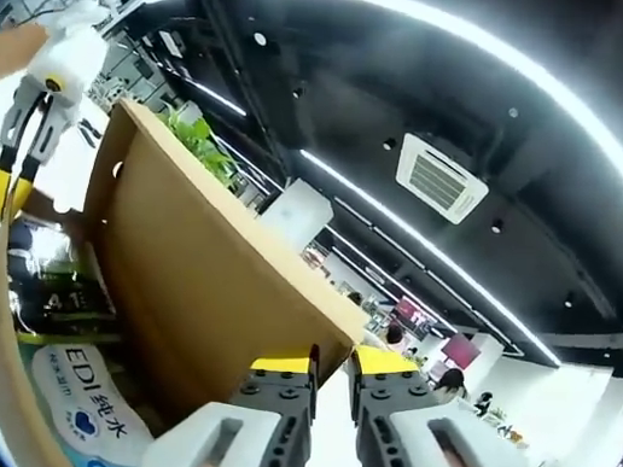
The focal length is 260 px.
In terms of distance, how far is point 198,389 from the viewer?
0.591 feet

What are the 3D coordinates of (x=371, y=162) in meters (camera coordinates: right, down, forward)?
(0.753, -0.905, 3.075)

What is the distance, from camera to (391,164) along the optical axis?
281.9 cm

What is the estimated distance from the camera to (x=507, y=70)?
103.9 centimetres

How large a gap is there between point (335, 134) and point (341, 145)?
0.572 feet

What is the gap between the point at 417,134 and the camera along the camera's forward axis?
2.162 metres

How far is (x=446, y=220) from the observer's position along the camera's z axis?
9.246 ft

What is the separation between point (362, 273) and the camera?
15.913ft

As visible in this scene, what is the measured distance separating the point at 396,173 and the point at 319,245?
2.604 m

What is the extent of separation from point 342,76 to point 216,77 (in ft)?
9.705

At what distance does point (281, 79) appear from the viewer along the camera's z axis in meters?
2.896

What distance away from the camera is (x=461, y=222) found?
2.619m

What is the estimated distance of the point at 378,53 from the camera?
67.91 inches

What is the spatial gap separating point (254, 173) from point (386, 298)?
147.51 inches

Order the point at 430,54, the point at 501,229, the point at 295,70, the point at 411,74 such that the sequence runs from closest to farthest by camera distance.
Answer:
the point at 430,54, the point at 411,74, the point at 501,229, the point at 295,70

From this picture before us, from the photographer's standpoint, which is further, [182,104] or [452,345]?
[182,104]

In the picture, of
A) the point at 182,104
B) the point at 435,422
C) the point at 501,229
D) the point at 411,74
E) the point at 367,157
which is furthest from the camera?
the point at 182,104

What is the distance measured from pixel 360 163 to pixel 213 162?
2.822 meters

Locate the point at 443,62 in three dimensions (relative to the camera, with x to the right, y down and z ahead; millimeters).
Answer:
(964, -1283, 1379)

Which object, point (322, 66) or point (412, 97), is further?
point (322, 66)

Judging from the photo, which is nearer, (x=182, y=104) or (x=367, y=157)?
(x=367, y=157)

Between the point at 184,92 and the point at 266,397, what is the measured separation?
6668mm

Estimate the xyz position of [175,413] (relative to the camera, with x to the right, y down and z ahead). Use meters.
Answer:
(-0.136, 0.175, 0.175)
